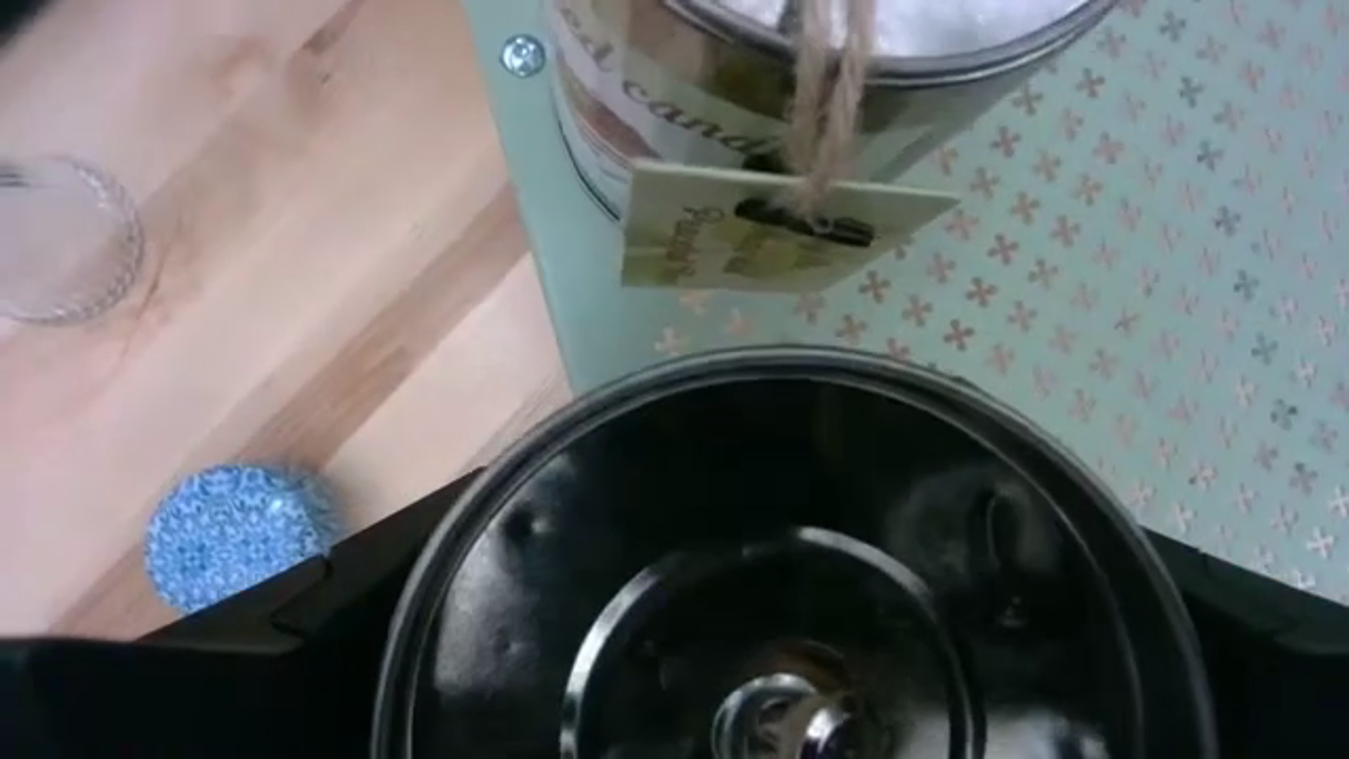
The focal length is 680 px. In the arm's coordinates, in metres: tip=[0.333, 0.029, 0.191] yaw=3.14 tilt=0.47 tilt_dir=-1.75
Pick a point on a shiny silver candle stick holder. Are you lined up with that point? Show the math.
Shiny silver candle stick holder: pixel (791, 612)
Going straight down, the gripper lands at: (742, 504)
Offset right in the picture ≈ 0.001 m
Offset up in the picture ≈ -0.011 m
Picture right, in the arm's axes = (cos(yaw), sin(yaw)) = (cos(3.14), sin(3.14)) = (-1.000, 0.002)
Picture up, in the arm's axes = (-sin(yaw), cos(yaw)) = (-0.002, -1.000)
Move = offset right * picture right + offset up * picture up = 0.001 * (-1.000, 0.002) + (-0.011) * (-0.002, -1.000) = (-0.001, 0.011) m
New position = tip + move = (0.333, 0.029) + (-0.001, 0.011) = (0.332, 0.040) m
Distance to move = sqrt((-0.001)^2 + 0.011^2) = 0.011 m
Lined up (within 0.02 m)? 0.011 < 0.02, so yes
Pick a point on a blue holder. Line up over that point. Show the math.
Blue holder: pixel (239, 534)
Going straight down, the gripper lands at: (742, 504)
Offset right in the picture ≈ -0.162 m
Offset up in the picture ≈ -0.019 m
Picture right, in the arm's axes = (cos(yaw), sin(yaw)) = (cos(3.14), sin(3.14)) = (-1.000, 0.002)
Picture up, in the arm's axes = (-sin(yaw), cos(yaw)) = (-0.002, -1.000)
Move = offset right * picture right + offset up * picture up = -0.162 * (-1.000, 0.002) + (-0.019) * (-0.002, -1.000) = (0.162, 0.019) m
New position = tip + move = (0.333, 0.029) + (0.162, 0.019) = (0.495, 0.048) m
Distance to move = sqrt(0.162^2 + 0.019^2) = 0.163 m
Lined up before the move (within 0.02 m)? 0.163 >= 0.02, so no
